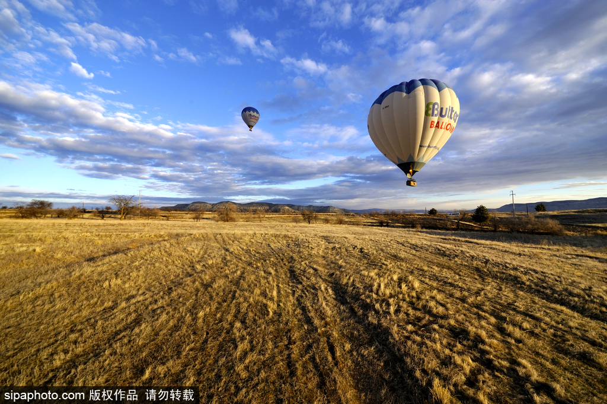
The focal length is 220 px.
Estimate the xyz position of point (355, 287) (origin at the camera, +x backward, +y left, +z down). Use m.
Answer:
(-8.82, -2.04, 3.35)

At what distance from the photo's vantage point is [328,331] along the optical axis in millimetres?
5977

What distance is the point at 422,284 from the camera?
355 inches

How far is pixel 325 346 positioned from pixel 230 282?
18.5ft

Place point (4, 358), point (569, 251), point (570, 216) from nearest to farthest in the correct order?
point (4, 358) < point (569, 251) < point (570, 216)

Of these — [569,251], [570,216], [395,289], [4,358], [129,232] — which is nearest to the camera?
[4,358]

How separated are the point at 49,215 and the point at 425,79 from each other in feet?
279

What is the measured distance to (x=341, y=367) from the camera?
4656 mm

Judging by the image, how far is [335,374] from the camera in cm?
447

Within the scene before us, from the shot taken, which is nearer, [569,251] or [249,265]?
[249,265]

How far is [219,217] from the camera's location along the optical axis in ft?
170

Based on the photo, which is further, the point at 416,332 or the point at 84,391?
the point at 416,332

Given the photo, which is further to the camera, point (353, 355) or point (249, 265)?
point (249, 265)

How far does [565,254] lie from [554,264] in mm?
4937

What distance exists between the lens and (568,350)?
5031 millimetres

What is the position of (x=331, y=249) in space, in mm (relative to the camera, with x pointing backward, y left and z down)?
(-15445, -1936, 3260)

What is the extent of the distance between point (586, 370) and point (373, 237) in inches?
670

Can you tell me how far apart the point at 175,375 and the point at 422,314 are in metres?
6.60

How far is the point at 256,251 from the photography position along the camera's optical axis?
50.3 ft

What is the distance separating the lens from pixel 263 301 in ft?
25.4

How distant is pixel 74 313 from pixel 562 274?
18732 mm

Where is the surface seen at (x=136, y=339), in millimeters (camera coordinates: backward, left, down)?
(-5566, 4149, 3407)

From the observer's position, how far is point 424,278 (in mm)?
9695
